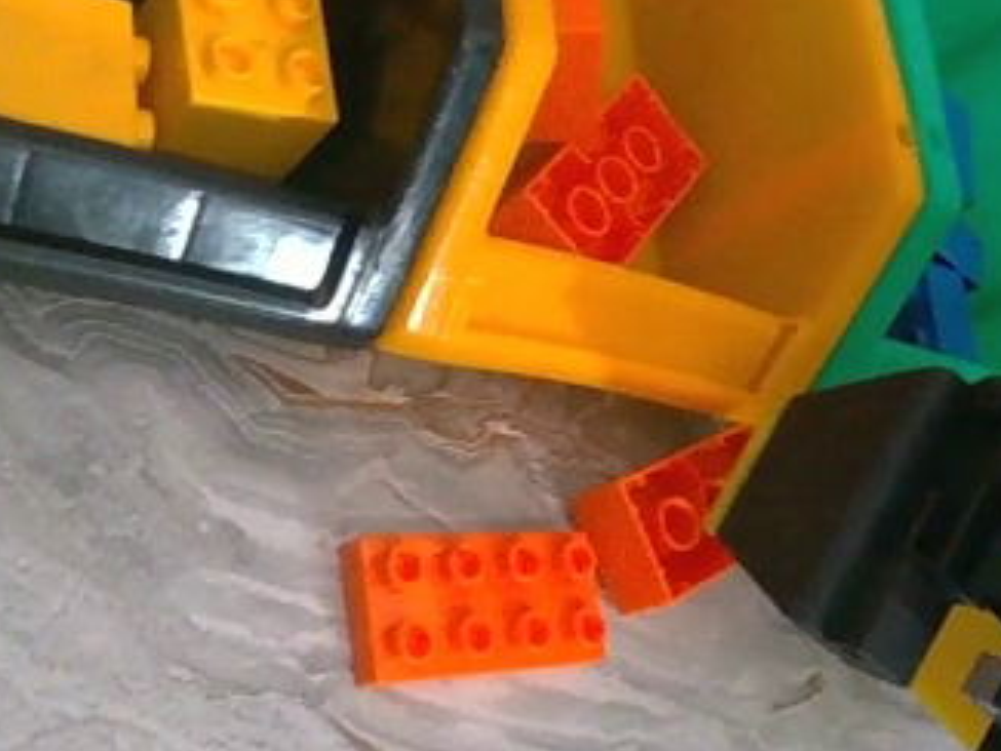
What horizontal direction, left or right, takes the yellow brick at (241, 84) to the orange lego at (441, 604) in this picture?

right

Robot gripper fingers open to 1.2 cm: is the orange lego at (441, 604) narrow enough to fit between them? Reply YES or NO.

NO.

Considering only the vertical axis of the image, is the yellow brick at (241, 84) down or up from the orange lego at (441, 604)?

up

